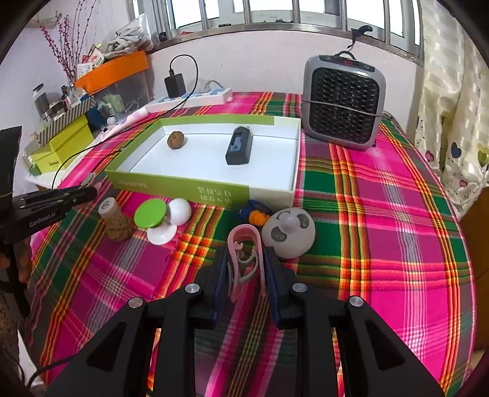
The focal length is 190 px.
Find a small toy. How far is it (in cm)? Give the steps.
Pixel: (289, 231)
Endpoints: (270, 217), (310, 248)
Span in pixels = sqrt((310 - 270)^2 + (248 - 217)^2) = 51 px
True span: about 4.1 cm
Distance = focal length * true span / span in pixels = 190 * 4.1 / 51 = 15.3 cm
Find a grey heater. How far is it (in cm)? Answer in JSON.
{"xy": [343, 95], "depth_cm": 18.7}
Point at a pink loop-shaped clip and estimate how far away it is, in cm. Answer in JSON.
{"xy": [241, 233], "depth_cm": 12.3}
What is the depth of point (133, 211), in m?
0.19
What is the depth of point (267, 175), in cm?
21.0
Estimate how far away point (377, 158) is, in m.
0.23
